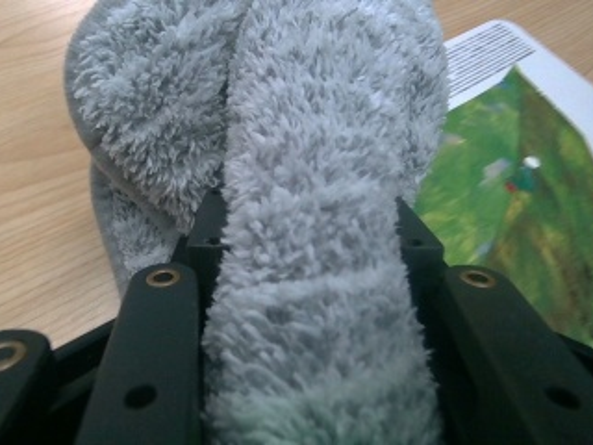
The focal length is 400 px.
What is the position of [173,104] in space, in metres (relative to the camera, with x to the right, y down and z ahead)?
(-0.030, -0.029, 0.097)

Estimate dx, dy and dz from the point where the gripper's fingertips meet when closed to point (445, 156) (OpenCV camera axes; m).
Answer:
(0.052, -0.032, 0.039)

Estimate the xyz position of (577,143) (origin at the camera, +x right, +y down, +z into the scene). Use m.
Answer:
(0.113, -0.032, 0.168)

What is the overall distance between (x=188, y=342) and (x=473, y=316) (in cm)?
4.4

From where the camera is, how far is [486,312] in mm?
65

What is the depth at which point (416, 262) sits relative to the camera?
0.255 ft

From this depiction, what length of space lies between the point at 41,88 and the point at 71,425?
14.7 centimetres

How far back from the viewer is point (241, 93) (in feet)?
0.289

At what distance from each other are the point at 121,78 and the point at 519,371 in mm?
96

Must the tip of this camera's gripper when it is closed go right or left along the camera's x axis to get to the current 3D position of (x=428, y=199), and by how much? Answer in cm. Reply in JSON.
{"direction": "right", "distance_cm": 4.3}

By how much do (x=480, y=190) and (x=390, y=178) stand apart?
80mm

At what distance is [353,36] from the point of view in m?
0.090

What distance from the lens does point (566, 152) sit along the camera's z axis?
6.46 inches

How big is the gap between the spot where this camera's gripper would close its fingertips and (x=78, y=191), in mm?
87

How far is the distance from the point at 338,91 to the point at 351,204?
0.089 feet

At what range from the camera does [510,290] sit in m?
0.072

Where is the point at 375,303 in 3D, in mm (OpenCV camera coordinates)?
(13, 13, 66)

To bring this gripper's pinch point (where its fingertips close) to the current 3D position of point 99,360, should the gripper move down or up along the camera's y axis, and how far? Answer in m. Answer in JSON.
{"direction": "down", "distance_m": 0.017}

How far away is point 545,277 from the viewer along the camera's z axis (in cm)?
13.7

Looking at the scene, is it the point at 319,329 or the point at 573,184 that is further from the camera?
the point at 573,184

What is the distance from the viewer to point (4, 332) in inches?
2.32

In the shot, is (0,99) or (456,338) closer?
(456,338)

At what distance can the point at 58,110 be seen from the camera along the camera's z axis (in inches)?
6.05

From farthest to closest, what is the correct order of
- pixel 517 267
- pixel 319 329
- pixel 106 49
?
pixel 517 267
pixel 106 49
pixel 319 329

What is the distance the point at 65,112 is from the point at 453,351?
0.524 feet

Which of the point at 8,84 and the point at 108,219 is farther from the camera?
the point at 8,84

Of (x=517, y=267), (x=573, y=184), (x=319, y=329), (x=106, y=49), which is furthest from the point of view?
(x=573, y=184)
